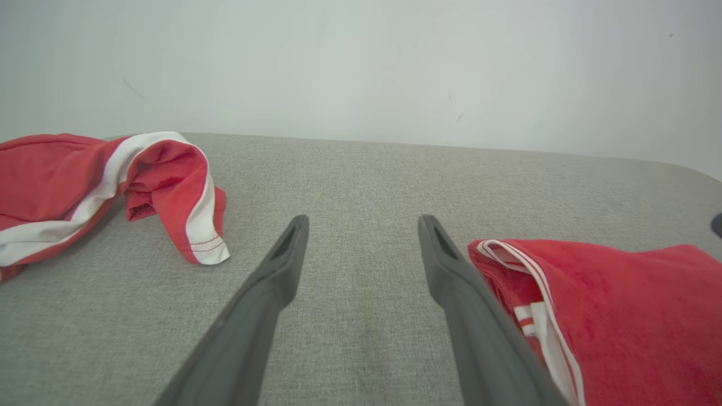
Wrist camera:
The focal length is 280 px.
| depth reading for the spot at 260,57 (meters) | 0.41 |
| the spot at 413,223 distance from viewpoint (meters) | 0.23 |
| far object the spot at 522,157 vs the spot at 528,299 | spot at 522,157 |
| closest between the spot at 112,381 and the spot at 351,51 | spot at 112,381 |
